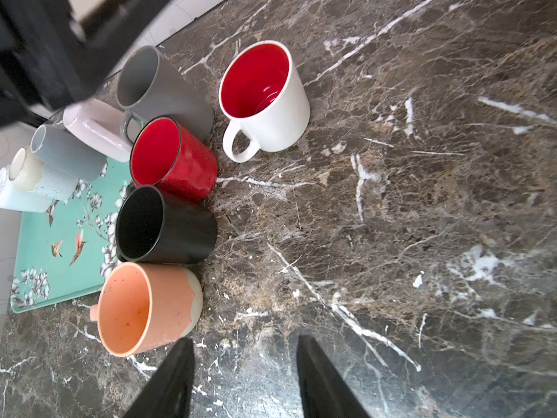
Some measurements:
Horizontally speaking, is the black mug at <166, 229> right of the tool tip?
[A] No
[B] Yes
[A] No
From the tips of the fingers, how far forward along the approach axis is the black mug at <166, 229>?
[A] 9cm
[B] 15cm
[B] 15cm
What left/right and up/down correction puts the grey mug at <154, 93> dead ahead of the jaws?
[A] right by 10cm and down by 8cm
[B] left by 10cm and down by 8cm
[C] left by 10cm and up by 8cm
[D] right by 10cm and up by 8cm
[C] left by 10cm and up by 8cm
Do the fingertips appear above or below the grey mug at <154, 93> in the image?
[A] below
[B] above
[A] below
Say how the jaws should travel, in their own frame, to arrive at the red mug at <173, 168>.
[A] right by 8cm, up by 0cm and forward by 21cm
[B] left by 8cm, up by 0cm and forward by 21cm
[B] left by 8cm, up by 0cm and forward by 21cm
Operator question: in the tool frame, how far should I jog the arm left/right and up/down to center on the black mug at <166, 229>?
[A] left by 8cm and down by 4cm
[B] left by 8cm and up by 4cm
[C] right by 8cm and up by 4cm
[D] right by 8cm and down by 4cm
[A] left by 8cm and down by 4cm
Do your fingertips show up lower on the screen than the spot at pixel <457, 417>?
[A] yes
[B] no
[B] no
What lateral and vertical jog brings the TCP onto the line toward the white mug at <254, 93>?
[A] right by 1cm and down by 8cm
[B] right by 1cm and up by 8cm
[B] right by 1cm and up by 8cm
